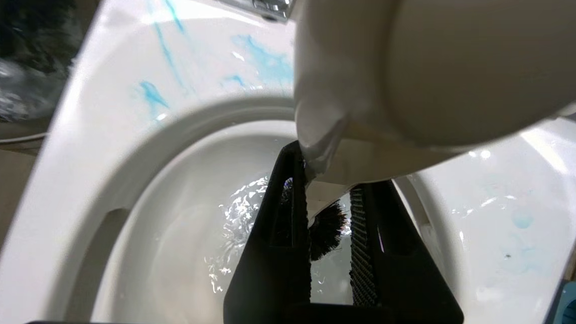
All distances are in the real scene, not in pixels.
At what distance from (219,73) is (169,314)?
260 mm

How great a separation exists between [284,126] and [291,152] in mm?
185

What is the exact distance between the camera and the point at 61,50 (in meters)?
0.516

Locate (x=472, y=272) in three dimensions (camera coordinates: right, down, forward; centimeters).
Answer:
(13.1, 7.9, 22.4)

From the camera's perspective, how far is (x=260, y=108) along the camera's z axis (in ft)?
0.875

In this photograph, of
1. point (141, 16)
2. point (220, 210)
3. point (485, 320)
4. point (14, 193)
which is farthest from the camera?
point (14, 193)

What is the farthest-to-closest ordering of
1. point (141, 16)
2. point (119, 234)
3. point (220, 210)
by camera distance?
point (220, 210) > point (119, 234) > point (141, 16)

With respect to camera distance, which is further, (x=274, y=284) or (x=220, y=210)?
(x=220, y=210)

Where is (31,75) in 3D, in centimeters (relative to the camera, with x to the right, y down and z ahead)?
(-34.1, -11.5, 43.3)

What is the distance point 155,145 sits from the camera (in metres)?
0.257

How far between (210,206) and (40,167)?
160mm

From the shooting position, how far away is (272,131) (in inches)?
11.87

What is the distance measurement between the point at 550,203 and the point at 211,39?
0.279m

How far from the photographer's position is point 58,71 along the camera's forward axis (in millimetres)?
505

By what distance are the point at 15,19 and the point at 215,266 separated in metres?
0.423

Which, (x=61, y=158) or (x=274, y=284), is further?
(x=61, y=158)

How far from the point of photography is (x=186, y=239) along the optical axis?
351mm

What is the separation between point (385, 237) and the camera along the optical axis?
87 mm

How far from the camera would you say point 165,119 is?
0.242 m

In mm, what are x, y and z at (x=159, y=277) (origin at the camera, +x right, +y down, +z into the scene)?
(-134, 120, 336)

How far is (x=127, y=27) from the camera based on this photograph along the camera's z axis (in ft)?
0.818

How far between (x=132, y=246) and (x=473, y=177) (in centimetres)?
29.8
